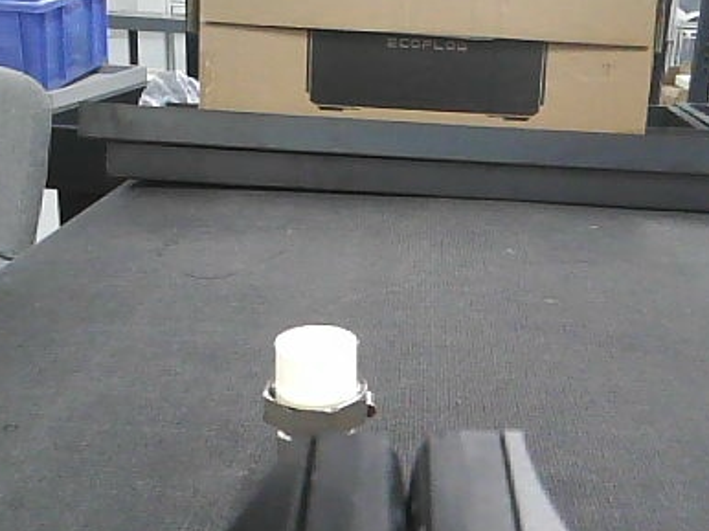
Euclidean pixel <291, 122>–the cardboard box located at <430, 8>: 7.0 in
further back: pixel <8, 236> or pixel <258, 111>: Pixel <8, 236>
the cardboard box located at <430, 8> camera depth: 34.8 in
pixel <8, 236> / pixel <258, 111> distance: 16.2 in
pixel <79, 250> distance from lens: 28.9 in
